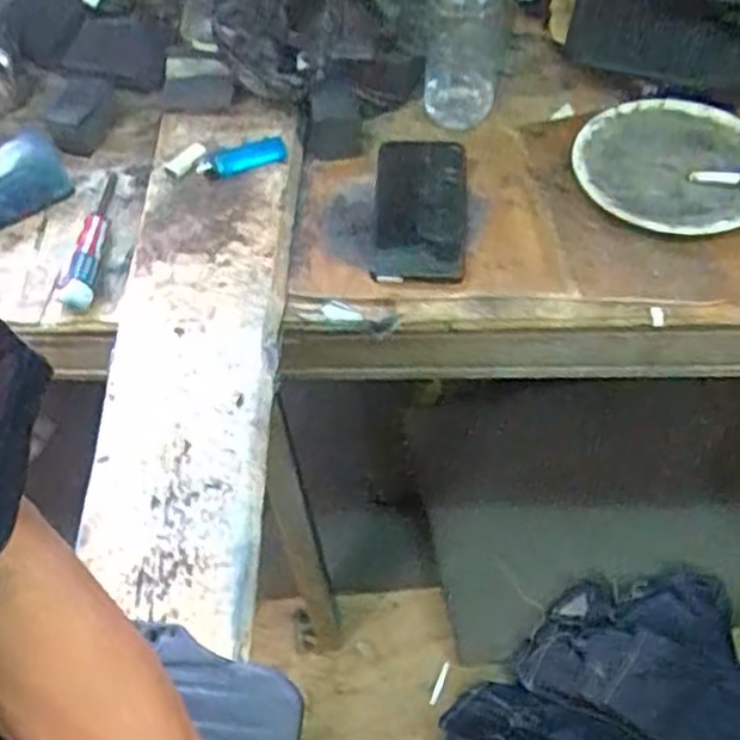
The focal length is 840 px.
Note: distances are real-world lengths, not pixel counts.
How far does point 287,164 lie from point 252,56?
119 millimetres

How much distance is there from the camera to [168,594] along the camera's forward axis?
0.536 meters

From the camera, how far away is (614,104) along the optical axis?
0.803 m

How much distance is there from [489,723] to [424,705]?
0.364 ft

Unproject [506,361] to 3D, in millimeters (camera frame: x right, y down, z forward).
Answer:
(118, -6, 737)

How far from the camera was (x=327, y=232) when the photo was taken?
0.754 meters

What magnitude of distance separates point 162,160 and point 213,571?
41.5cm

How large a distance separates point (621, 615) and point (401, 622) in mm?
347

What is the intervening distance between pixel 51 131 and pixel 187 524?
18.09 inches

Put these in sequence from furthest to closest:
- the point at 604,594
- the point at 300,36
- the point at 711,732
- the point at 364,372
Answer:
the point at 604,594
the point at 711,732
the point at 300,36
the point at 364,372

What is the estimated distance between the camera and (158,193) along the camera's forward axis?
30.16 inches

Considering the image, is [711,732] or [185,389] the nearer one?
[185,389]

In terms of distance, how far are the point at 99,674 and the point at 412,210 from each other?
0.645 metres

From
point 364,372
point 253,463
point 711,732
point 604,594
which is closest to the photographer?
point 253,463

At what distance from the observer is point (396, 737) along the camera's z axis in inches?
48.85

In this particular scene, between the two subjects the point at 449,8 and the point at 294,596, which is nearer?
the point at 449,8

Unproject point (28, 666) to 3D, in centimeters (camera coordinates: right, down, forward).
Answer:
(-14.7, 12.7, 34.6)

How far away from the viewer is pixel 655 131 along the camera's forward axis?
789 millimetres

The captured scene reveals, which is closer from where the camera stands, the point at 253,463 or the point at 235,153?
the point at 253,463

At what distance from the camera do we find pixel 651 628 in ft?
4.007

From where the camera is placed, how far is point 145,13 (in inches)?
36.20

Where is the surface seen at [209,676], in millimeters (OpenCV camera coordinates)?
(-98, 187, 492)

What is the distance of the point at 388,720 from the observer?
125.8 centimetres
